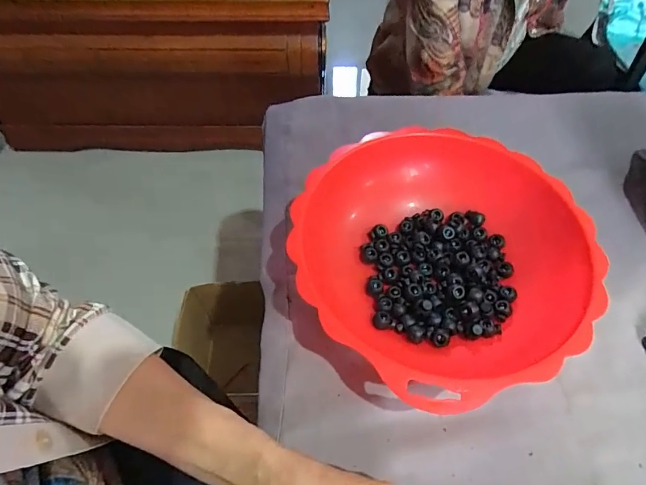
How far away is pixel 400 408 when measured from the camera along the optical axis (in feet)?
1.083

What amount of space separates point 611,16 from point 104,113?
1301 mm

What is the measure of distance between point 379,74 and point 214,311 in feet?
2.108

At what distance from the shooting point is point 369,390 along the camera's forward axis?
1.103 feet

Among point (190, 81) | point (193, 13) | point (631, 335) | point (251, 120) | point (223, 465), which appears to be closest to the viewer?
point (223, 465)

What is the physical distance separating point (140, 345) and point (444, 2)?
0.638m

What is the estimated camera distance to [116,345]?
0.329 metres

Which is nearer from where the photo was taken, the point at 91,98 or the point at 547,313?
the point at 547,313

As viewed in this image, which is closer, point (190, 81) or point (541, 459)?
point (541, 459)

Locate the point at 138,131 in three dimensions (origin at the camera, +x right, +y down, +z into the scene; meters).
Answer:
(-0.531, -0.318, 1.239)

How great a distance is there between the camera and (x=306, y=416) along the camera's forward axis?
1.066 ft

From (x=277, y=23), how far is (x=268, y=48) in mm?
66

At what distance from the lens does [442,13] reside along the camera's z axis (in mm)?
657

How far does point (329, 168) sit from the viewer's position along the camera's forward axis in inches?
14.78

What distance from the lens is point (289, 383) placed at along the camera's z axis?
346 mm

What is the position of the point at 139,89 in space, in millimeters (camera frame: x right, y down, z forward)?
(-470, -392, 1100)

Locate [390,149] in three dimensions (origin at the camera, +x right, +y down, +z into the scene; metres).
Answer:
(0.064, -0.087, 0.398)

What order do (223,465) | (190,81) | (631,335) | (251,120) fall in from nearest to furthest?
(223,465) → (631,335) → (190,81) → (251,120)

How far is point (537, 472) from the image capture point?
12.17 inches

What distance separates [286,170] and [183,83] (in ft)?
2.407

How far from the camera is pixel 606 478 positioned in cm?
30.8

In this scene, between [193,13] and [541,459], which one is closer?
[541,459]

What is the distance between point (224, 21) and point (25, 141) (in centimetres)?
76.6
